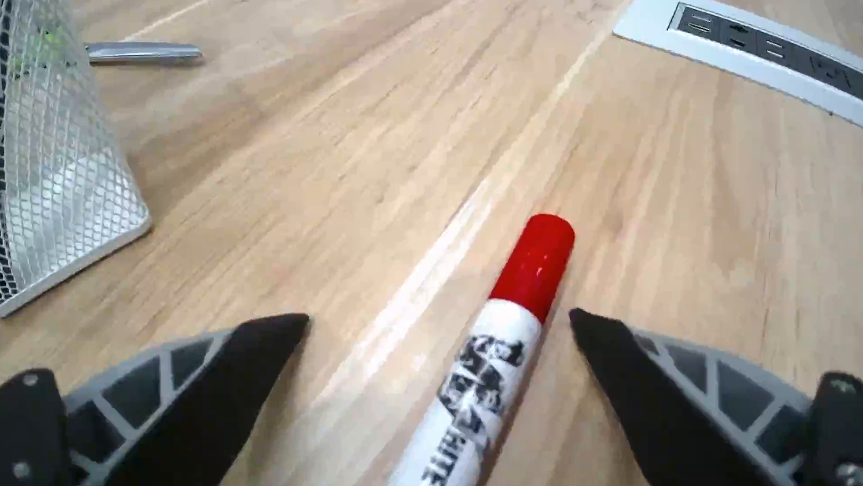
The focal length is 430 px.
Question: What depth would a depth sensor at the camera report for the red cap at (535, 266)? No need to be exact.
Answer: 0.12 meters.

